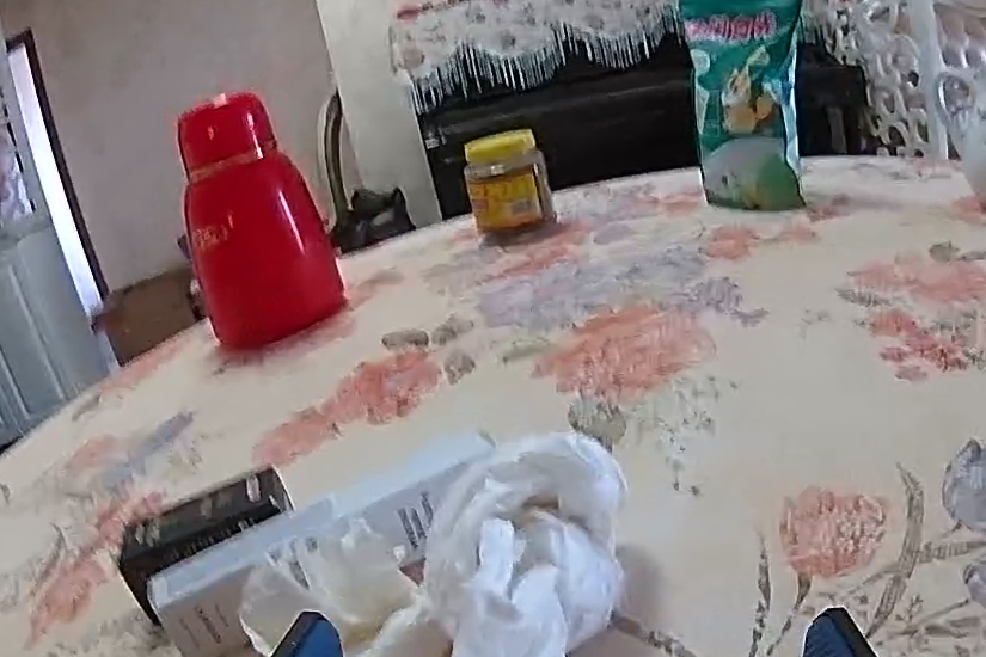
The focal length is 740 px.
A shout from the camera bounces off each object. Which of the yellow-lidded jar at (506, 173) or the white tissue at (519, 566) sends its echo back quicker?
the white tissue

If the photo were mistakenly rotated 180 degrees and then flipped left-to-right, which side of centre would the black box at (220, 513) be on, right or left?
left

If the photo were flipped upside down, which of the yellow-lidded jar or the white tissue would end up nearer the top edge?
the white tissue

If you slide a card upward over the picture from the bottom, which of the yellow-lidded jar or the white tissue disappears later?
the yellow-lidded jar

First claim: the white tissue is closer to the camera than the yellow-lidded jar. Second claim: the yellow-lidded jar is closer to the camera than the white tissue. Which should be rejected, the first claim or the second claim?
the second claim

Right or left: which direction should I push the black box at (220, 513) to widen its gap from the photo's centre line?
left

